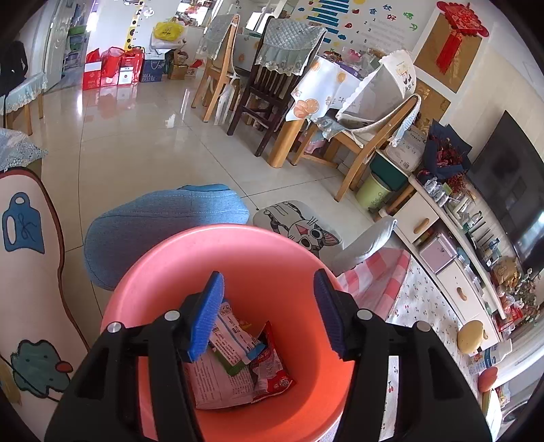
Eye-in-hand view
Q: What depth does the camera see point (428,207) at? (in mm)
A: Around 1073 mm.
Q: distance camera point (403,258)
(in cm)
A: Around 40.0 cm.
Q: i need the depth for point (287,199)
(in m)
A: Around 1.174 m.
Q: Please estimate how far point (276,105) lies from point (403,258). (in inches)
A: Around 43.1 in.
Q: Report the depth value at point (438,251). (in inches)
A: Around 41.0 in.
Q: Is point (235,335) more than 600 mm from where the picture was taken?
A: Nope.
